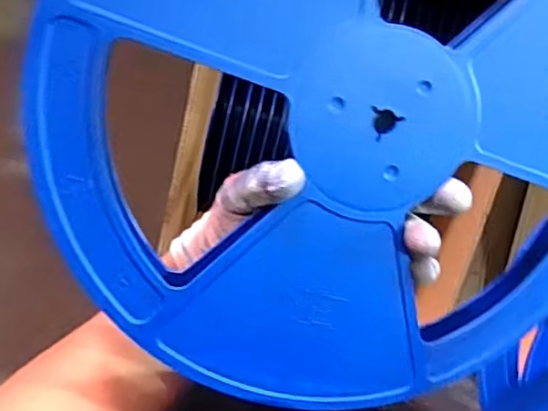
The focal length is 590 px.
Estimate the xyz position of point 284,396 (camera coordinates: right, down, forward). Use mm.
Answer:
(8, 104, 340)

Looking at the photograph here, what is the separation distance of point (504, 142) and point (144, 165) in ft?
1.483

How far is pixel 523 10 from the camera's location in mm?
294

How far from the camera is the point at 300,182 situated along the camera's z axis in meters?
0.300

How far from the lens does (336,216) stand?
0.317 meters

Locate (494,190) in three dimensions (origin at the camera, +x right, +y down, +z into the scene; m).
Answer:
(0.264, -0.018, 0.675)

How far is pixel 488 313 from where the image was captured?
13.72 inches

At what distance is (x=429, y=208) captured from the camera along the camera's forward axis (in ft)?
1.072

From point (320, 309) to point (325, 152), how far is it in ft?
0.288

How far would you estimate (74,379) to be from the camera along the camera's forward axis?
0.349 m

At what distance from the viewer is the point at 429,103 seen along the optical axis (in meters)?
0.304

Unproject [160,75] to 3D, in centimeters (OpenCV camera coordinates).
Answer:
(-11.6, -14.0, 64.9)

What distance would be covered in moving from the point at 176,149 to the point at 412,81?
0.423 meters

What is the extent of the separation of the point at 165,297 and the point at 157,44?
12.3cm

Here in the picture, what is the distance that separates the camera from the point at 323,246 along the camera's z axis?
1.057 ft

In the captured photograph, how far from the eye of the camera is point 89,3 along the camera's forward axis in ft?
0.880
